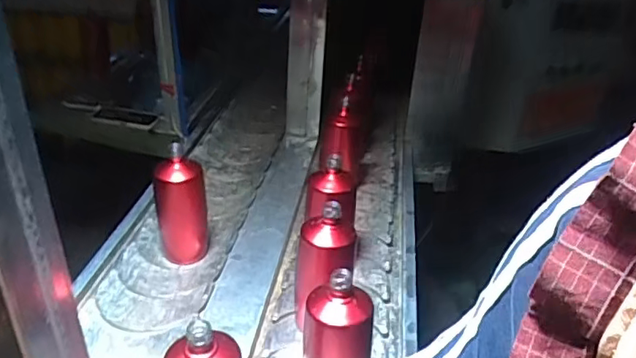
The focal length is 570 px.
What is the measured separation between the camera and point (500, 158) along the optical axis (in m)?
1.651

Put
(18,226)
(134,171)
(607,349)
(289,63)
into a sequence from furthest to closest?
(134,171) > (289,63) > (18,226) > (607,349)

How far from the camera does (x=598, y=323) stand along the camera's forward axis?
0.595 ft

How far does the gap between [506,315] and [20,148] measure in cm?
25.9

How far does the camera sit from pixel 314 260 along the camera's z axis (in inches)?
30.58

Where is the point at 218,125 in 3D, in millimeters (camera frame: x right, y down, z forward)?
(-252, -136, 1434)

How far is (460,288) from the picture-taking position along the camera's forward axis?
185.5cm

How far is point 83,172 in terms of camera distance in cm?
174.0

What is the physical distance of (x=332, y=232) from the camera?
0.762m

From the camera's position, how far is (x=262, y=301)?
880 mm

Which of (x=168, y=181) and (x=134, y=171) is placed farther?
(x=134, y=171)

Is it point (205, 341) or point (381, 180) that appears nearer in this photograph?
point (205, 341)

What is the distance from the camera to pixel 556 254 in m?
0.186

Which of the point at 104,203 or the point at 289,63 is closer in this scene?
the point at 289,63

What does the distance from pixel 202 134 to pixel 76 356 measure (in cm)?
105.3

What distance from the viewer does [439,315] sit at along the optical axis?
1735 mm

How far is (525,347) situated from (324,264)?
0.577 m

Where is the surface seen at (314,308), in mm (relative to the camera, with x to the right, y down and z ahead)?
(-4, 148, 648)

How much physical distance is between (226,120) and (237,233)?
1.624 ft

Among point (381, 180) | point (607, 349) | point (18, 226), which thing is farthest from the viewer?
point (381, 180)

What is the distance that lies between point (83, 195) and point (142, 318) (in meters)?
1.138

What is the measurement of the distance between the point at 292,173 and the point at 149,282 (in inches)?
16.44

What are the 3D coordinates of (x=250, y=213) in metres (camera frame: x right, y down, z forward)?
(-0.130, 0.067, 1.090)
